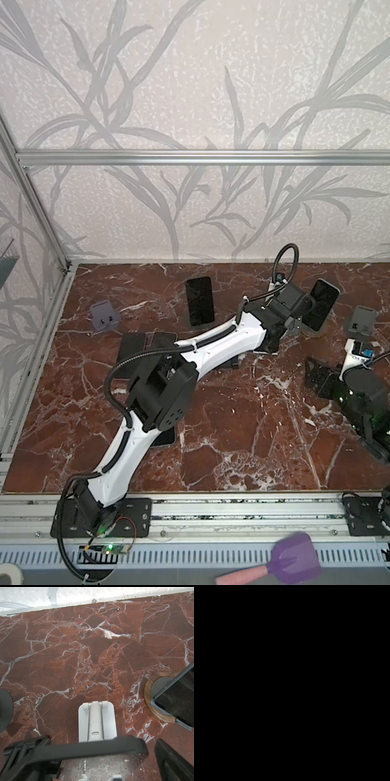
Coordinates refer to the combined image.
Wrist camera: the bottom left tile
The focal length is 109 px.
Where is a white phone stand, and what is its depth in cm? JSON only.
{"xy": [97, 721], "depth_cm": 15.6}
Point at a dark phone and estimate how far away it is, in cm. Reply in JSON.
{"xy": [83, 748], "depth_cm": 6.0}
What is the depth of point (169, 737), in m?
0.20
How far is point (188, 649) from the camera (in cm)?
25.2
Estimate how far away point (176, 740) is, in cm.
19.5
